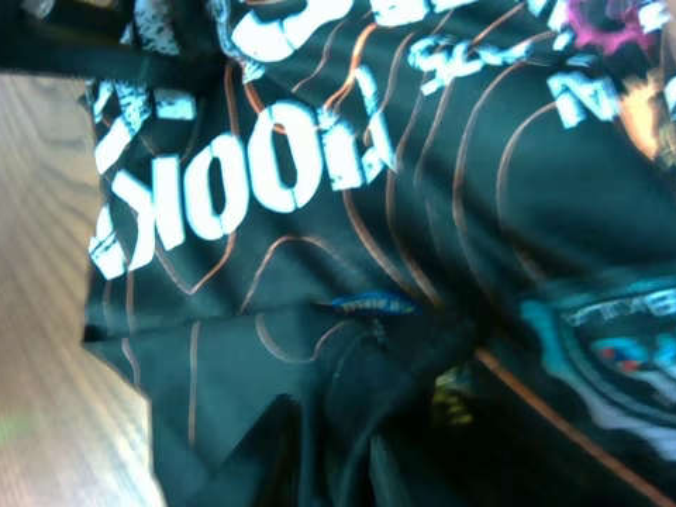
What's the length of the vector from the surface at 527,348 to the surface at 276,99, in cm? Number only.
11.1
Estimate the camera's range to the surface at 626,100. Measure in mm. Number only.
117
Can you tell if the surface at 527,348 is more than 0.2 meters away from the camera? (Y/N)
N
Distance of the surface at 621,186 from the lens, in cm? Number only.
11.3
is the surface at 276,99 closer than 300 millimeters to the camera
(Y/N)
Y
